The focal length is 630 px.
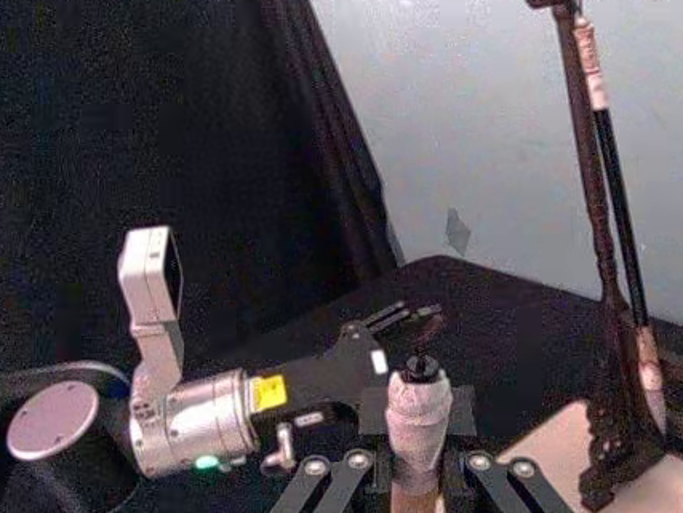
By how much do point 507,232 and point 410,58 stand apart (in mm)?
264

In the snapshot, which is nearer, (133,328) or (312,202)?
(133,328)

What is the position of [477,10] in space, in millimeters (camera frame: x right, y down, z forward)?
(148, -269, 659)

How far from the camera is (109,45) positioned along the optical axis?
90.3 centimetres

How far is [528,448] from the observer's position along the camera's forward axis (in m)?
0.508

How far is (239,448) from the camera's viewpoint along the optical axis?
43.4 cm

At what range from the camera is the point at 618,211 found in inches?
13.85

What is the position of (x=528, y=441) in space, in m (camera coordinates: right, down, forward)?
(0.153, 0.150, 0.514)

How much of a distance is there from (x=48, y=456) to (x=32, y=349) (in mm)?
567

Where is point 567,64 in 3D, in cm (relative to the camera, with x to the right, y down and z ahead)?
(13.0, -11.0, 34.7)

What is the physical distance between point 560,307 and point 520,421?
20.1 centimetres

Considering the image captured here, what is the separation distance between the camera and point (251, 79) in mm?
998

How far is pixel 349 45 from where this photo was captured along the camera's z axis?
0.949 meters

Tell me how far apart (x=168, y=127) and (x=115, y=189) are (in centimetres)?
12.0

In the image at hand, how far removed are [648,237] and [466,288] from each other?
286 millimetres

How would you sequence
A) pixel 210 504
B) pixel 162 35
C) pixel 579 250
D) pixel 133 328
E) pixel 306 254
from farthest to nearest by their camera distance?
pixel 306 254 > pixel 162 35 > pixel 579 250 > pixel 210 504 > pixel 133 328

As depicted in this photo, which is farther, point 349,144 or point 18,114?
point 349,144

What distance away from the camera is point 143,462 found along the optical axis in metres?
0.431

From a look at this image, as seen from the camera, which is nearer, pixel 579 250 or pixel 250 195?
pixel 579 250

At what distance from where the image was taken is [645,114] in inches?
20.73

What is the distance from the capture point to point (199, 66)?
3.148 ft

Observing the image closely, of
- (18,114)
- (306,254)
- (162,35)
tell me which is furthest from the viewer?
(306,254)

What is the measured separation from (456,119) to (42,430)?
57.1cm
